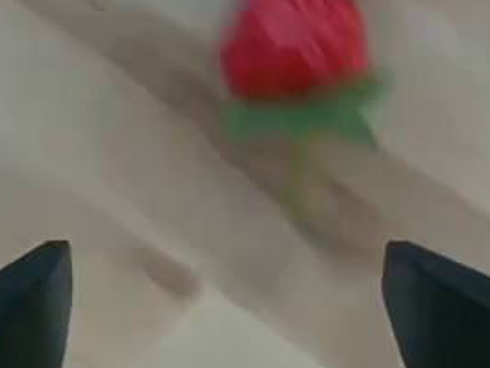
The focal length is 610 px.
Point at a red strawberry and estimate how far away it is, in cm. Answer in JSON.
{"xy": [294, 49], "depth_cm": 11.9}
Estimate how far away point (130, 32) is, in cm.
15.1
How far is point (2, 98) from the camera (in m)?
0.160
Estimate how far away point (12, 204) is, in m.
0.168
